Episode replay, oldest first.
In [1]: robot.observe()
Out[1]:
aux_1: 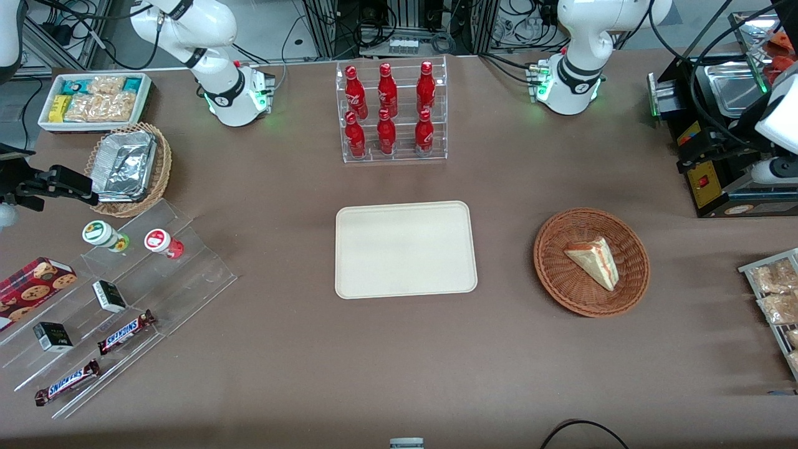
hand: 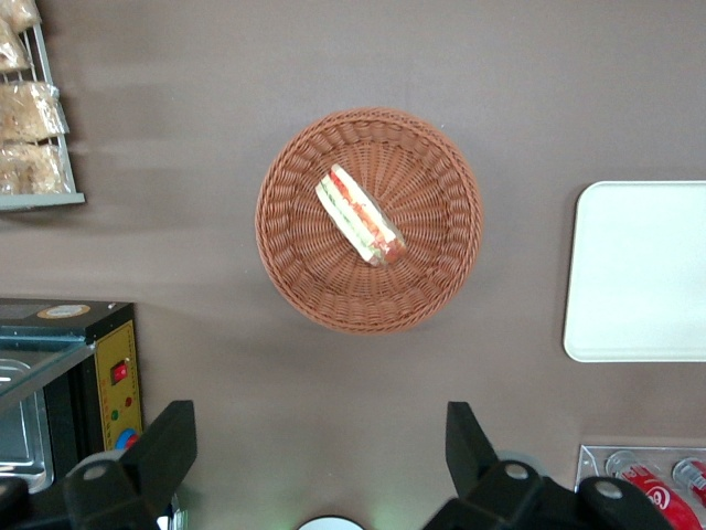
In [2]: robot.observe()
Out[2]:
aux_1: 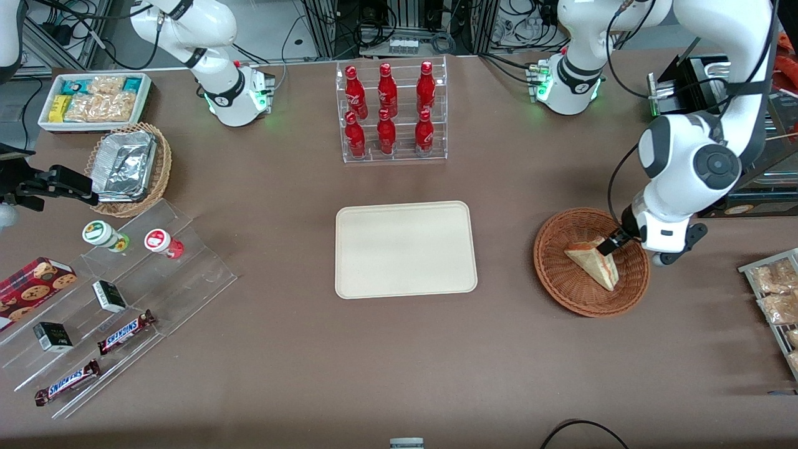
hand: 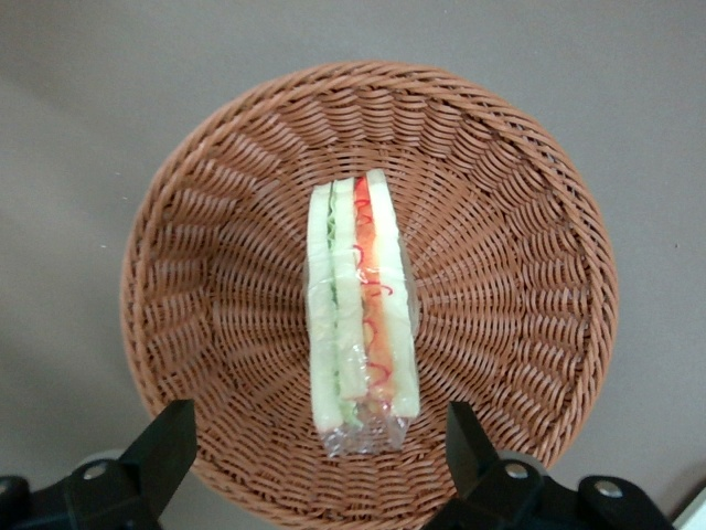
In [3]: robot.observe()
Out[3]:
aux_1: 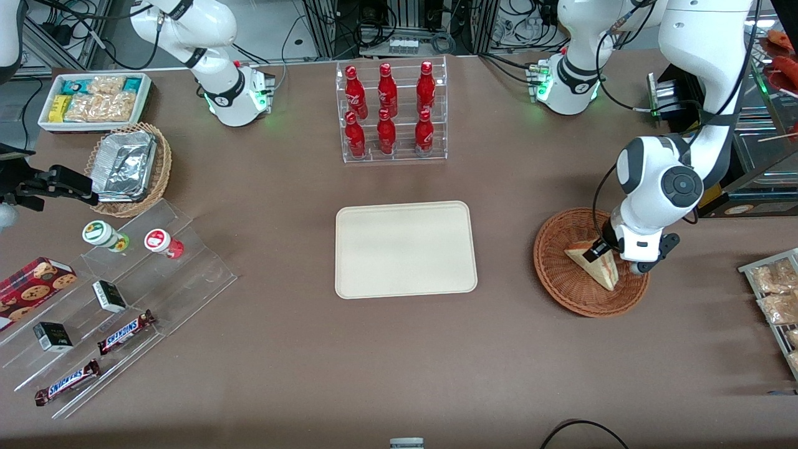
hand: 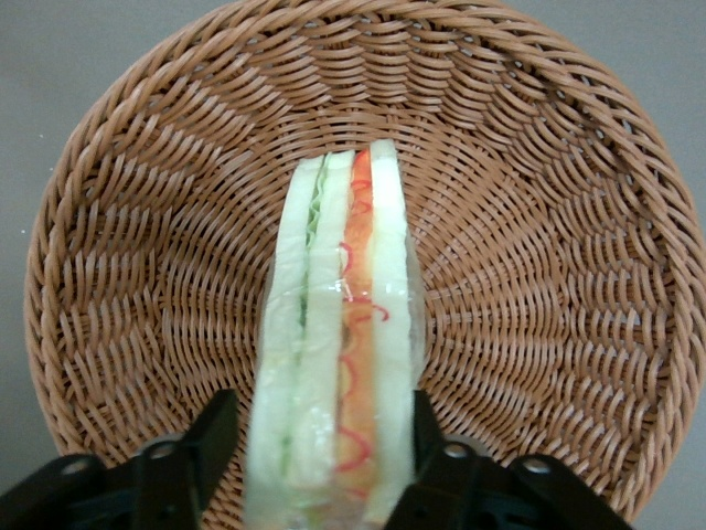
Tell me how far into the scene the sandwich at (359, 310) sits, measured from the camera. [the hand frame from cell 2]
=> Around 19.6 cm.
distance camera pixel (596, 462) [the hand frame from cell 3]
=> It's about 19.9 cm away.
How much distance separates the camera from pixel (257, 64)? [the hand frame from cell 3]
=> Somewhere near 17.8 cm.
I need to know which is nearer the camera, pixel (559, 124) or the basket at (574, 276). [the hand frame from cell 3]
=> pixel (559, 124)
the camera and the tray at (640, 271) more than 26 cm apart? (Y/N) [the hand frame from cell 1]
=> Y.
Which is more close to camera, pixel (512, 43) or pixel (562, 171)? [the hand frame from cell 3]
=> Closer: pixel (512, 43)
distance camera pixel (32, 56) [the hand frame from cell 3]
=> 22.0 cm or so.
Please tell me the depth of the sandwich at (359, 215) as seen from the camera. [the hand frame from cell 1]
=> The camera is 50.6 cm from the sandwich at (359, 215).
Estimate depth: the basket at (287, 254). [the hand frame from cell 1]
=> Looks like 59.3 cm.
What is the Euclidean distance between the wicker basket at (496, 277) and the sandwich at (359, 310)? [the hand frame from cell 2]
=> ~12.9 cm
